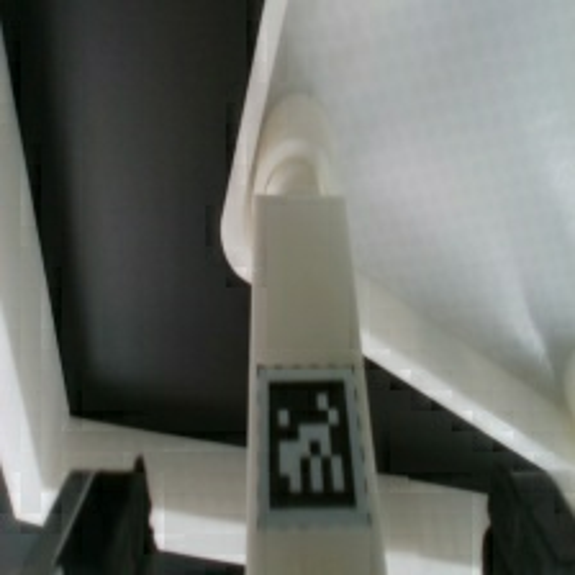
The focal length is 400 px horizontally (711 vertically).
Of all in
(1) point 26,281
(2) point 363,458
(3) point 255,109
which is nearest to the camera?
(2) point 363,458

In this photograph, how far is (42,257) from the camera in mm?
206

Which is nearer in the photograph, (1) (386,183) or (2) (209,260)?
(1) (386,183)

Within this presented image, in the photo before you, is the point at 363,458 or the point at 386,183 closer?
the point at 363,458

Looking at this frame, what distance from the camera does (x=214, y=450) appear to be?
0.796 feet

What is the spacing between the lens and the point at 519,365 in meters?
0.21

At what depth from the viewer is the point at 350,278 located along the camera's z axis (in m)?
0.12

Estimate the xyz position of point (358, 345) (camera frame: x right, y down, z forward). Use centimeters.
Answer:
(1.9, 1.0, 11.5)

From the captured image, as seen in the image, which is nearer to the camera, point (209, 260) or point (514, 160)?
point (514, 160)

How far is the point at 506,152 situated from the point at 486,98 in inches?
0.70

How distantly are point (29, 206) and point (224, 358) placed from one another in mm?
102

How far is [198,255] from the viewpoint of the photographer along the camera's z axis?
20.0 cm

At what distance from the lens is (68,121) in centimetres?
18.0

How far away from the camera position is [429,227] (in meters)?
0.19

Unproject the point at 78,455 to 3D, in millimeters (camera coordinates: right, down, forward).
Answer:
(-122, 56, 233)

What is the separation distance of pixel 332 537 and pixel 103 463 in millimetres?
184

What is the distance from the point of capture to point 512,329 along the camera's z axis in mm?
202

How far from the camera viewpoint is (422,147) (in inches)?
6.83

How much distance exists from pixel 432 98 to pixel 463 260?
50 mm

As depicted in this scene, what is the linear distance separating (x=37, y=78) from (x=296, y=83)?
0.365 feet

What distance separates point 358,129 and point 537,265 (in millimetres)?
94

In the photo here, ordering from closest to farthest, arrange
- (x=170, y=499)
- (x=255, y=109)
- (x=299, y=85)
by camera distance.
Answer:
(x=255, y=109), (x=299, y=85), (x=170, y=499)

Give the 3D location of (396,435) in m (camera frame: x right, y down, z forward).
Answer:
(0.060, 0.049, 0.233)
